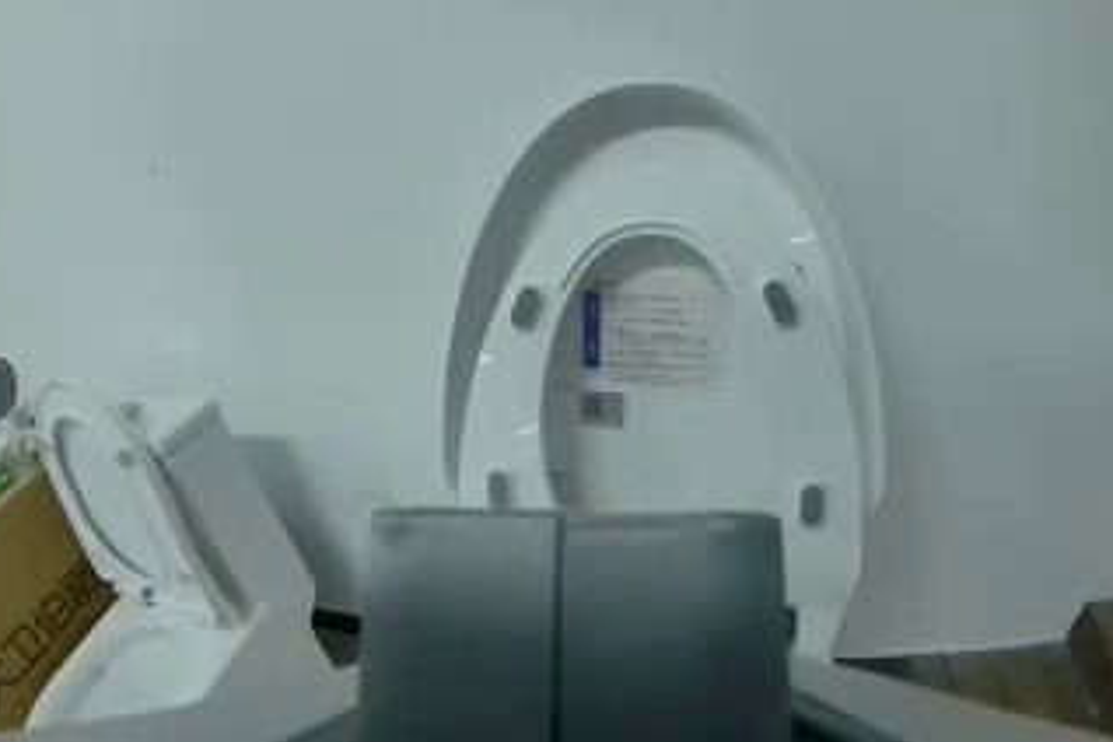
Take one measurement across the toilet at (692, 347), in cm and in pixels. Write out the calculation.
True size ≈ 39.2 cm
Edges: (478, 255), (877, 427)
Size in the image = √((877 − 478)² + (427 − 255)²) = 434 px
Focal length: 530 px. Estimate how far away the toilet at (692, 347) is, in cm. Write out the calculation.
Distance from the camera = focal length × true size / size in the image = 530 × 39.2 / 434 = 47.9 cm
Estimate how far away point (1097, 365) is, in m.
0.53
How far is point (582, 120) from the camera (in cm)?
44.5
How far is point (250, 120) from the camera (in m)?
0.55
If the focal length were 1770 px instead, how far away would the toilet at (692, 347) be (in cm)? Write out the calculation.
Distance from the camera = focal length × true size / size in the image = 1770 × 39.2 / 434 = 159.9 cm
